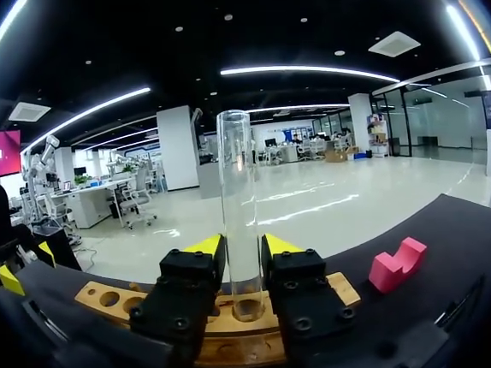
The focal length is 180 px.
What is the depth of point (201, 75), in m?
3.367
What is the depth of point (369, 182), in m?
2.939
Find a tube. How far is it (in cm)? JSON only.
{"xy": [233, 122], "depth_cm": 9.8}
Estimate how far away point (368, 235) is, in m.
1.433
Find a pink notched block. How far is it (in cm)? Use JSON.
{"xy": [383, 265], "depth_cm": 14.3}
